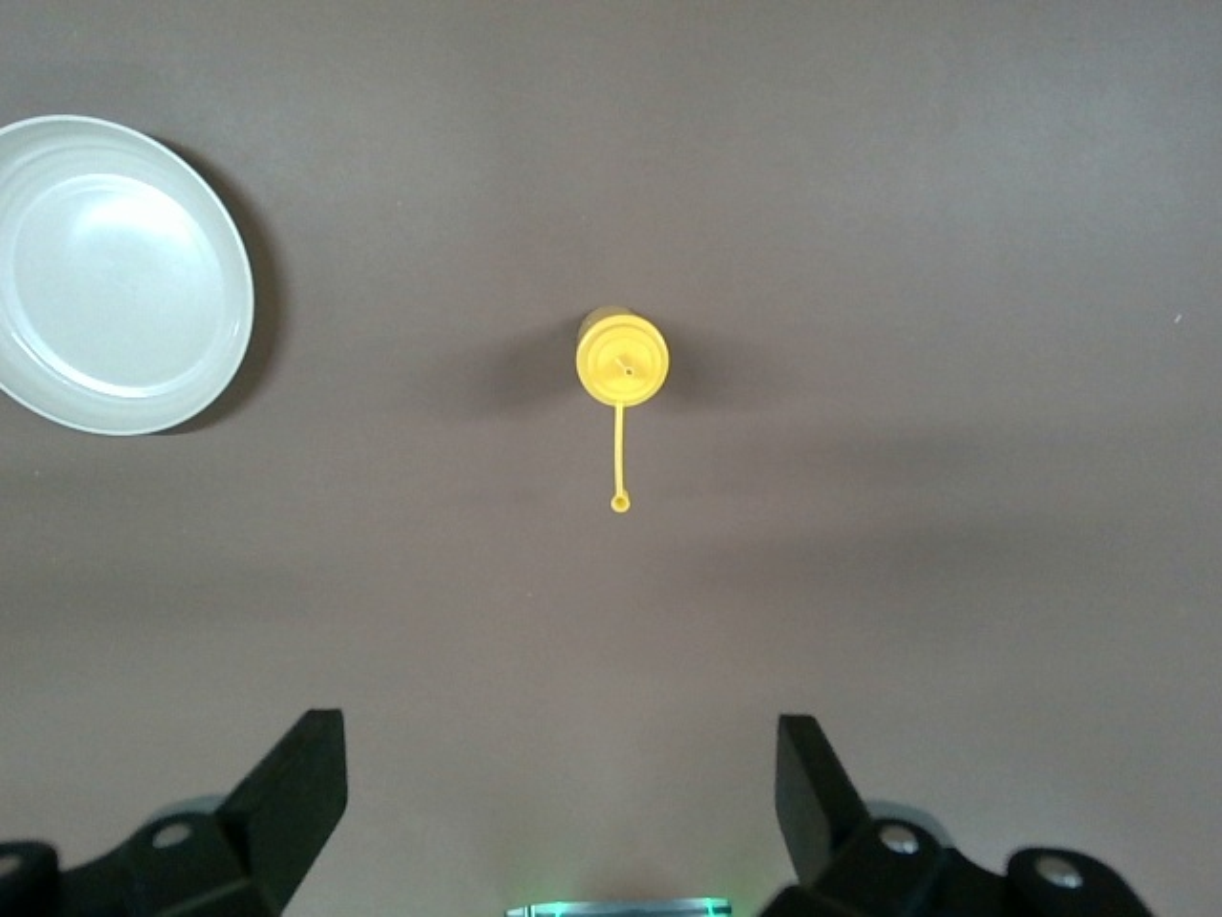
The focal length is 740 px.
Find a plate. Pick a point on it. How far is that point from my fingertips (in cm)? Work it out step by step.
Where the fingertips would meet: at (567, 731), depth ≈ 16.4 cm
Plate: at (125, 268), depth ≈ 48.7 cm
Forward = object depth - fingertip depth = 48.7 - 16.4 = 32.3 cm
Right of the fingertips ≈ -31.6 cm
Down from the fingertips ≈ -18.9 cm
Distance = √(forward² + right² + down²) = √(32.3² + (-31.6)² + (-18.9)²) = 49.0 cm
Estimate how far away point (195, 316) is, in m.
0.497
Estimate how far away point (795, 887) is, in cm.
8.8
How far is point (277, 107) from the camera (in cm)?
47.2
